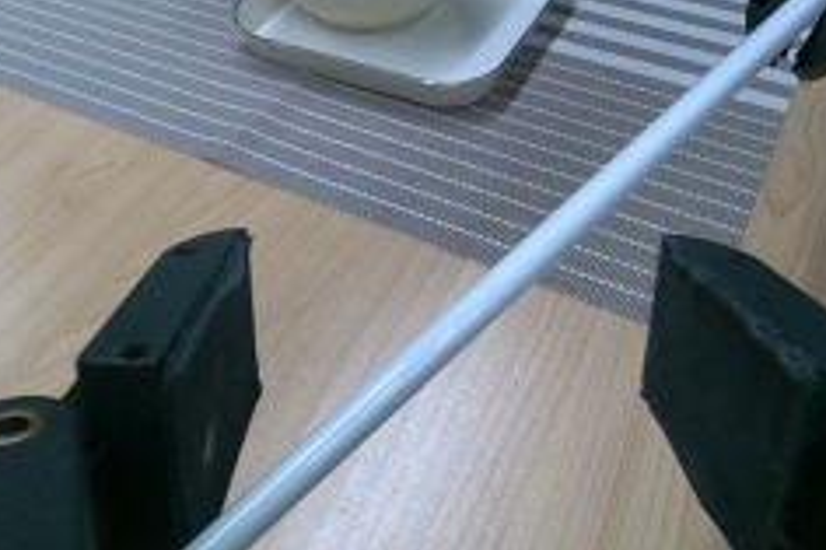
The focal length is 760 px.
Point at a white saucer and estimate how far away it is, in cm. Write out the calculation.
Location: (435, 61)
Endpoints: (273, 62), (547, 1)
Span in pixels = sqrt((547 - 273)**2 + (62 - 1)**2) = 281 px
True span ~ 15.5 cm
Depth = focal length * true span / span in pixels = 760 * 15.5 / 281 = 41.9 cm
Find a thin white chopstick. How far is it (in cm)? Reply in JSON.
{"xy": [341, 432], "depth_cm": 11.3}
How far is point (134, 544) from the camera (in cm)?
8.6
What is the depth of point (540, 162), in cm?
33.8
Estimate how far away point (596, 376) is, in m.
0.266
